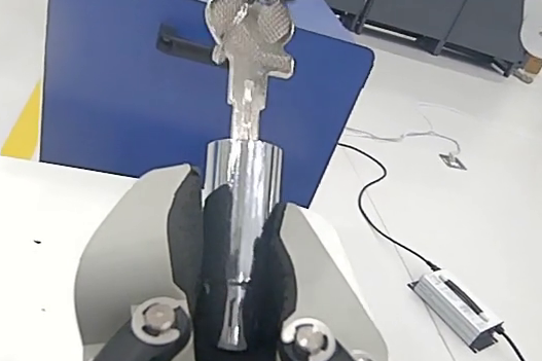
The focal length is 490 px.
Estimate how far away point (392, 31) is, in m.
4.237
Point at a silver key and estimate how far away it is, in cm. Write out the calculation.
Pixel: (248, 23)
Endpoints: (214, 50), (284, 50)
Size in pixels = 284 - 214 = 70 px
Physical size ≈ 1.9 cm
Depth = focal length * physical size / size in pixels = 490 * 1.9 / 70 = 13.3 cm
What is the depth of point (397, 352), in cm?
139.1
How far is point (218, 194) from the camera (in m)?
0.118
